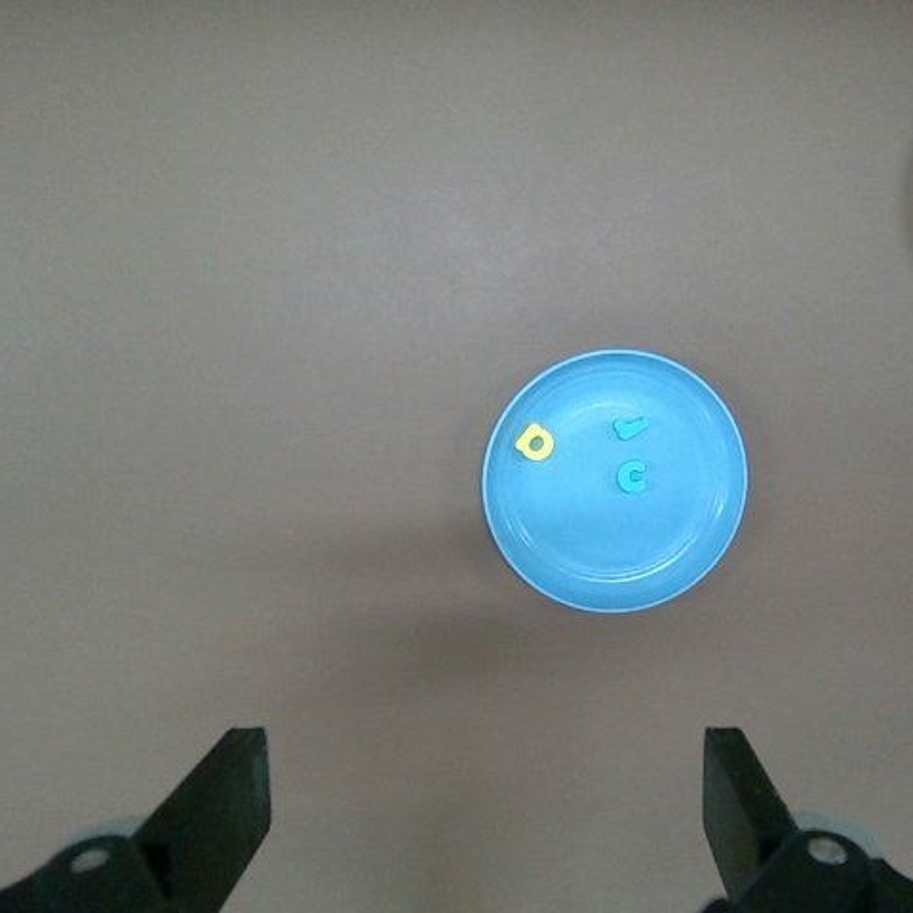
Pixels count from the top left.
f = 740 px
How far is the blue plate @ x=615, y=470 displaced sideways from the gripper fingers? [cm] 7.1 cm right
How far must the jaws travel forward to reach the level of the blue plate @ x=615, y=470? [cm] roughly 40.2 cm
